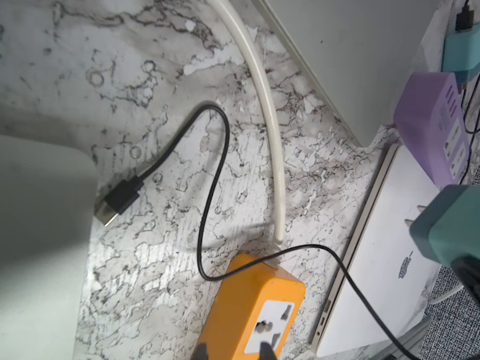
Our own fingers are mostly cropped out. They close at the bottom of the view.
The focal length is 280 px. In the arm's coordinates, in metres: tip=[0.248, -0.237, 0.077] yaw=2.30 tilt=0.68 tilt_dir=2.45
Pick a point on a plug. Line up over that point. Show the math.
Plug: at (124, 193)
Where the gripper would land: (148, 266)
Gap right in the picture ≈ -0.008 m
Gap up in the picture ≈ 0.041 m
Picture right, in the arm's axes = (cos(yaw), sin(yaw)) = (cos(2.30), sin(2.30)) = (-0.666, 0.746)
Picture up, in the arm's axes = (-sin(yaw), cos(yaw)) = (-0.746, -0.666)
Move = gap right * picture right + gap up * picture up = -0.008 * (-0.666, 0.746) + 0.041 * (-0.746, -0.666) = (-0.025, -0.033) m
Goal = tip + move = (0.248, -0.237) + (-0.025, -0.033) = (0.223, -0.270) m
Length of the move = sqrt((-0.025)^2 + (-0.033)^2) = 0.041 m
Lined up before the move (within 0.02 m)? 0.041 >= 0.02, so no
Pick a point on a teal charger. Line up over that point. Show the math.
Teal charger: at (478, 222)
Where the gripper would land: (148, 266)
Gap right in the picture ≈ 0.118 m
Gap up in the picture ≈ 0.026 m
Picture right, in the arm's axes = (cos(yaw), sin(yaw)) = (cos(2.30), sin(2.30)) = (-0.666, 0.746)
Picture up, in the arm's axes = (-sin(yaw), cos(yaw)) = (-0.746, -0.666)
Move = gap right * picture right + gap up * picture up = 0.118 * (-0.666, 0.746) + 0.026 * (-0.746, -0.666) = (-0.098, 0.071) m
Goal = tip + move = (0.248, -0.237) + (-0.098, 0.071) = (0.150, -0.166) m
Length of the move = sqrt((-0.098)^2 + 0.071^2) = 0.121 m
Lined up before the move (within 0.02 m)? 0.121 >= 0.02, so no
